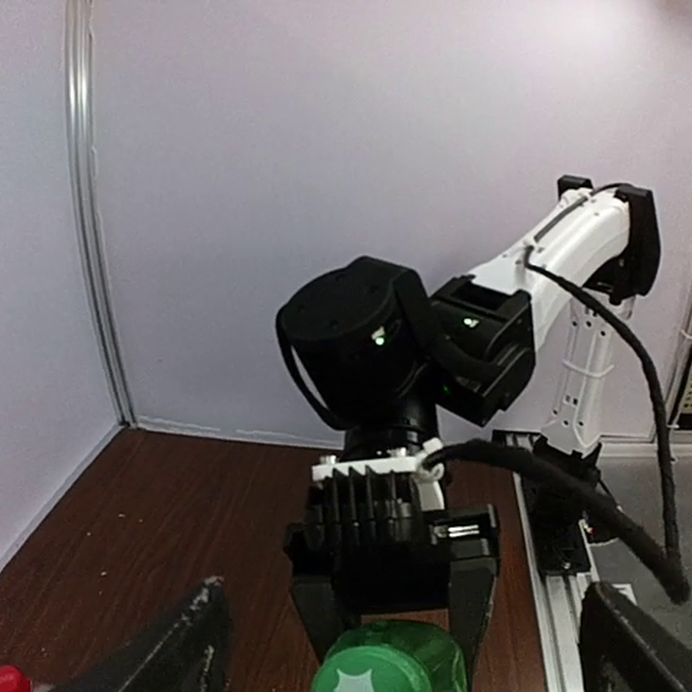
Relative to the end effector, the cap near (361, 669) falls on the left.
